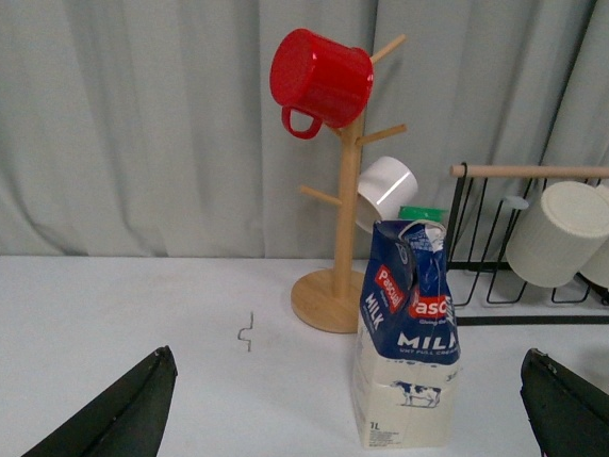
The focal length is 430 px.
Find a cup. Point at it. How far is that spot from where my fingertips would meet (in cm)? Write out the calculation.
Where the fingertips would meet: pixel (338, 351), depth ~ 10.2 cm
Cup: pixel (321, 79), depth ~ 35.1 cm
Forward = object depth - fingertip depth = 35.1 - 10.2 = 24.9 cm
Right of the fingertips ~ 0.8 cm
Down from the fingertips ~ -17.3 cm
Distance = sqrt(forward**2 + right**2 + down**2) = sqrt(24.9**2 + 0.8**2 + (-17.3)**2) = 30.3 cm
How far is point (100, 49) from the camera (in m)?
0.46
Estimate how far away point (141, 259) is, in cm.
63.8
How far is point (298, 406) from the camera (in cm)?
40.6
